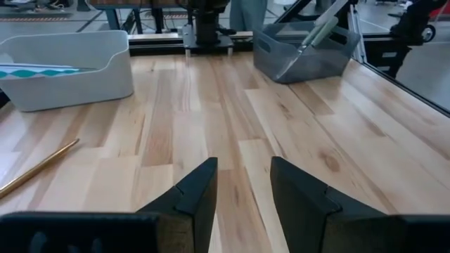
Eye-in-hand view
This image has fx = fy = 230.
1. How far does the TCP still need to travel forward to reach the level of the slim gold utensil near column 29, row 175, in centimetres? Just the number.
12.7
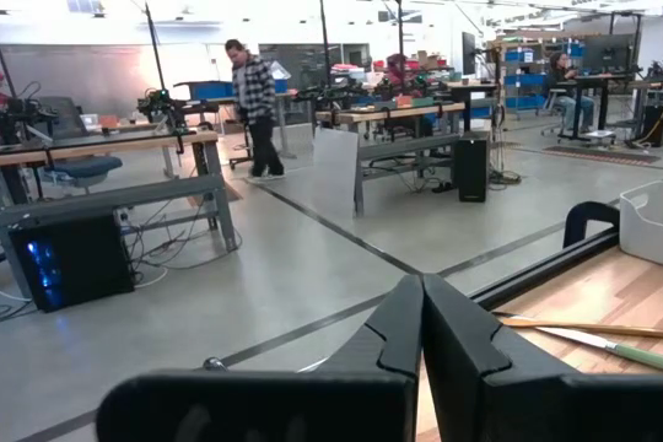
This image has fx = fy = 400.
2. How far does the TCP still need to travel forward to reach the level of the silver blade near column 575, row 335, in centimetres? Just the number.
23.9
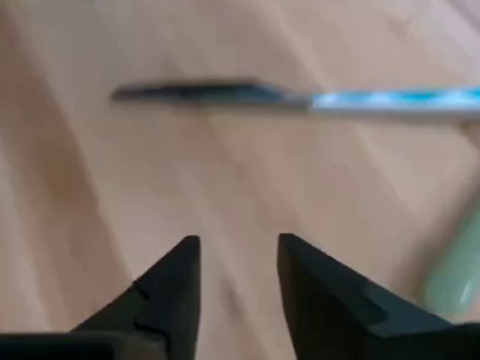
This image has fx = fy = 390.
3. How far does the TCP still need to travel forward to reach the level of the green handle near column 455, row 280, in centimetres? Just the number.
4.9
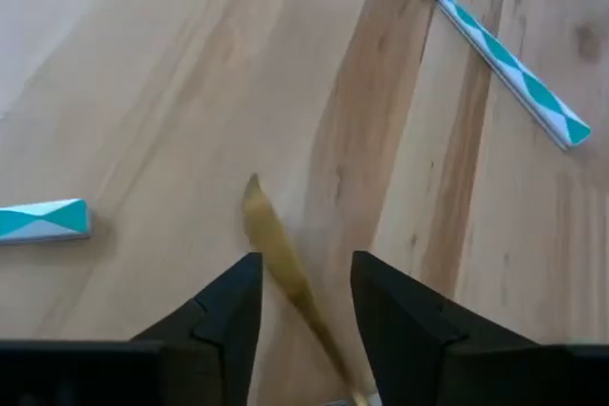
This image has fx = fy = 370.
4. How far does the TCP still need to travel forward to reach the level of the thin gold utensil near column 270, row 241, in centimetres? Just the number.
5.2
